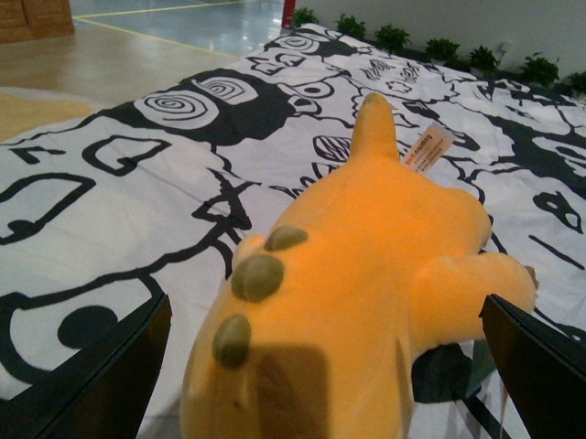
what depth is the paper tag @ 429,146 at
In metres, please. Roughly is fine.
0.26

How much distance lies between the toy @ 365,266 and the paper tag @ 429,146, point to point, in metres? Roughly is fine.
0.14

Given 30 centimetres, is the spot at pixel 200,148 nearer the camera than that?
No

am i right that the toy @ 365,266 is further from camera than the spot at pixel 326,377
Yes

